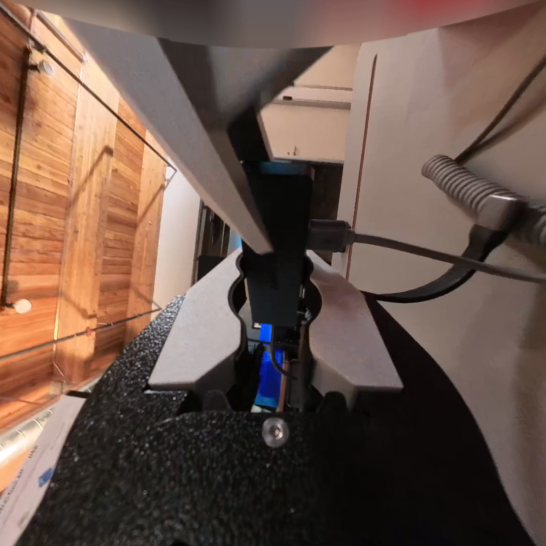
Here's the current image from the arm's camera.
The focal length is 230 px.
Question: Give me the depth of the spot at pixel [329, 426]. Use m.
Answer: 0.05 m.

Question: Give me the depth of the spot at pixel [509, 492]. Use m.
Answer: 0.11 m.

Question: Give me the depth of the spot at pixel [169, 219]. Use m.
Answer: 3.98 m.

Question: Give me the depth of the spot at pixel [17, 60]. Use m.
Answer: 2.06 m.

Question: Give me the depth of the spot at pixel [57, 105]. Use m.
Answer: 2.43 m.

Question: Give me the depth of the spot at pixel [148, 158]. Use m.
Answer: 3.88 m.

